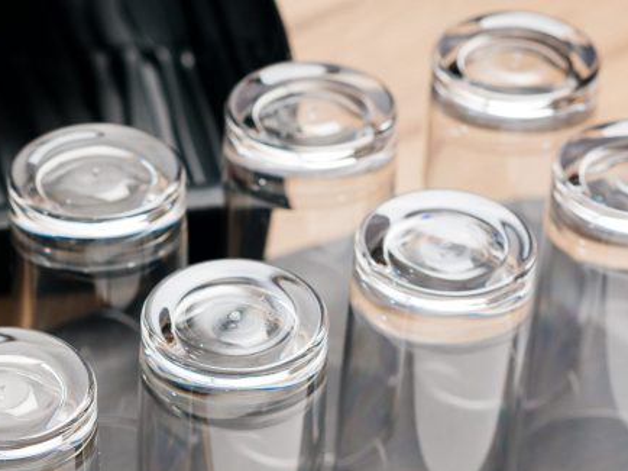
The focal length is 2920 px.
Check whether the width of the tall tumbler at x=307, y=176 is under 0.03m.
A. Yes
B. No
B. No
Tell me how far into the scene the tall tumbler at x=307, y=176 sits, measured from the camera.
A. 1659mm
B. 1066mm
B. 1066mm
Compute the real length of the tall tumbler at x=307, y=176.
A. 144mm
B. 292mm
A. 144mm
